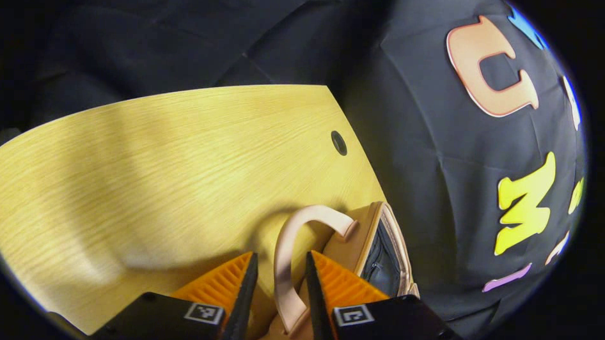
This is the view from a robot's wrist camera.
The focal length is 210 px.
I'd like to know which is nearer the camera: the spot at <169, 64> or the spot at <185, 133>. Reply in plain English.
Comparing the spot at <169, 64> with the spot at <185, 133>, the nearer to the camera is the spot at <185, 133>.
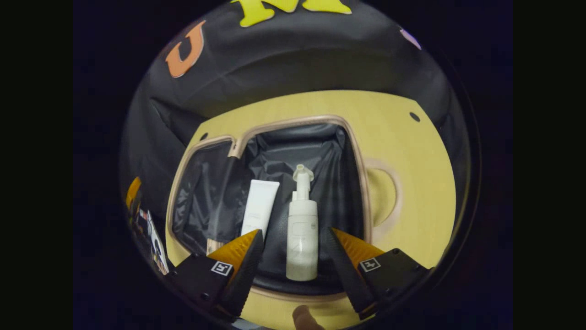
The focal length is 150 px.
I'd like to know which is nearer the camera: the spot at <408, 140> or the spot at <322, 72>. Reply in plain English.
Comparing the spot at <408, 140> with the spot at <322, 72>, the nearer to the camera is the spot at <408, 140>.
